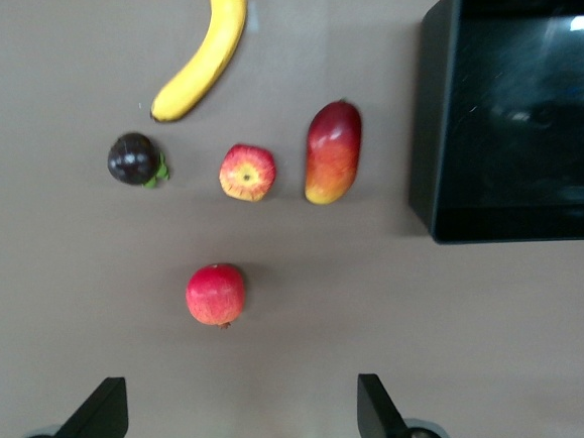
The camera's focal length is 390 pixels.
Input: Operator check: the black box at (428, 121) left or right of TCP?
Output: right
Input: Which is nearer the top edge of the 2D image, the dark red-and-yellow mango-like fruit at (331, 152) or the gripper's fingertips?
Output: the dark red-and-yellow mango-like fruit at (331, 152)
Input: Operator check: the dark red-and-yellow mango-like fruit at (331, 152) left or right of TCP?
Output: right
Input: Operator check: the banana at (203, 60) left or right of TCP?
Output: left
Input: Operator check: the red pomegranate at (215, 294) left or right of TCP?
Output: left
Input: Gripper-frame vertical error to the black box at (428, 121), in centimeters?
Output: 16.4 centimeters up
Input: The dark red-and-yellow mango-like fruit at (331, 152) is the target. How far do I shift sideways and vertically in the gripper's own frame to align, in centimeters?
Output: 7.9 centimeters right, then 13.1 centimeters up
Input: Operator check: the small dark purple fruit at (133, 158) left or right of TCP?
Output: left
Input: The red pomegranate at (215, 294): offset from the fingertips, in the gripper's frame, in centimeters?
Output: 5.8 centimeters left, then 3.8 centimeters down, then 32.1 centimeters forward
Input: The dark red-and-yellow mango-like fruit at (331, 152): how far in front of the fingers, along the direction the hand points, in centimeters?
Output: 28.4 centimeters
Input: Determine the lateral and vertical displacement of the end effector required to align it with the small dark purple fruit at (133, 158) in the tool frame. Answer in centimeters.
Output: 14.5 centimeters left, then 12.5 centimeters up
